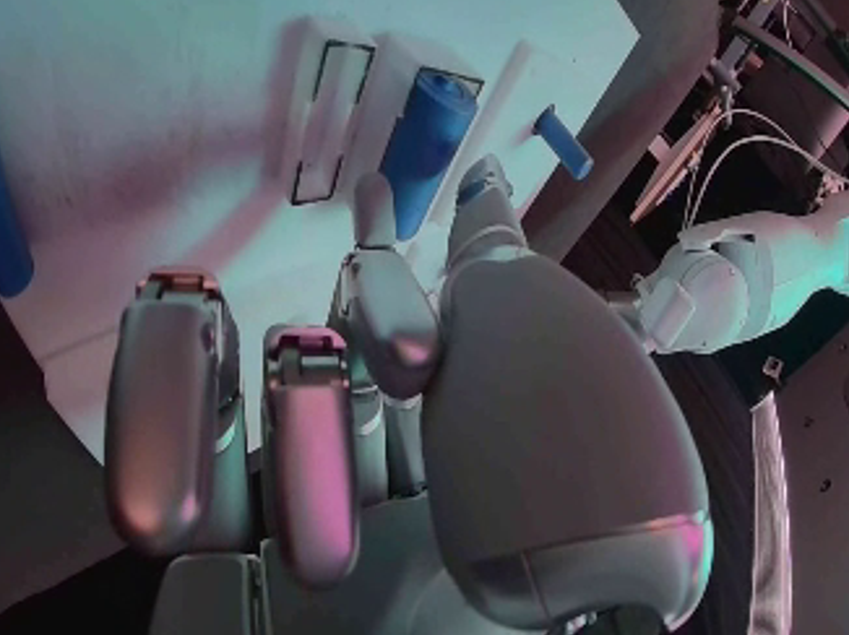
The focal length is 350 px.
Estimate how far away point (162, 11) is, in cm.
6.1
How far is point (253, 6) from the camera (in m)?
0.077
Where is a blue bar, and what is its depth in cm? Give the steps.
Pixel: (425, 134)
Endpoints: (388, 139), (448, 164)
Apparent span = sqrt((448 - 388)^2 + (164 - 139)^2) = 65 px
Real span: about 2.5 cm
Distance from the camera = focal length * real span / apparent span = 350 * 2.5 / 65 = 13.5 cm
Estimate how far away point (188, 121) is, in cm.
8.5
